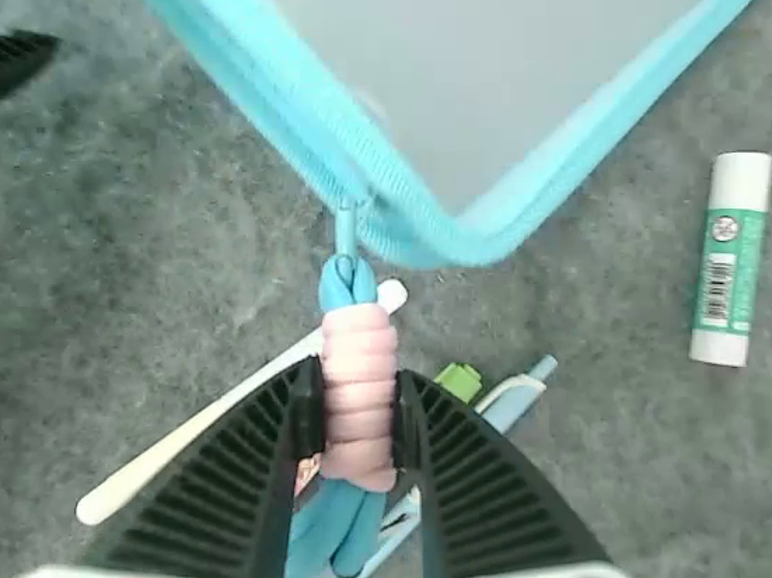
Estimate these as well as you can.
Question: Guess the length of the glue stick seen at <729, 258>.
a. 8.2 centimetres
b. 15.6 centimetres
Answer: a

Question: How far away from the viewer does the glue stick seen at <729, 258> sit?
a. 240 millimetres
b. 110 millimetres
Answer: a

